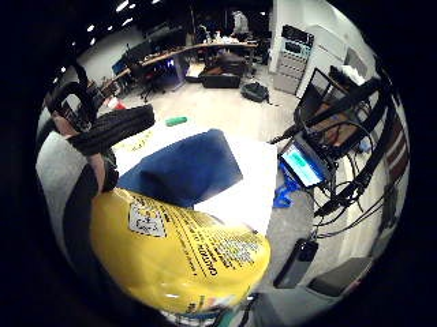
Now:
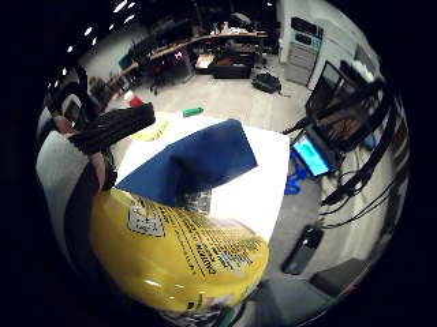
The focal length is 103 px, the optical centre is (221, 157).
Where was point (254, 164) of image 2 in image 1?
[239, 175]
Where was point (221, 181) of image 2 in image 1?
[204, 195]
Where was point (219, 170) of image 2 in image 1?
[199, 185]
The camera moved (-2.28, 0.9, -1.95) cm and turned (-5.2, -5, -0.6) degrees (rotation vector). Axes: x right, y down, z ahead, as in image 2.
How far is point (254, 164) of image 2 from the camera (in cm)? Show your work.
Same point in image 1: (239, 175)
Lens distortion: small
Without the rotation = (239, 175) rotated by (5.2, 5, 0.6) degrees = (248, 166)
Disparity in x = 248 - 254 = -6 px, too small to triangulate
Depth ≈ 26.6 cm
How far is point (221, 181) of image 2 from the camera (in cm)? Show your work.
Same point in image 1: (204, 195)
Lens distortion: small
Without the rotation = (204, 195) rotated by (5.2, 5, 0.6) degrees = (213, 184)
Disparity in x = 213 - 221 = -8 px, too small to triangulate
Depth ≈ 26.1 cm
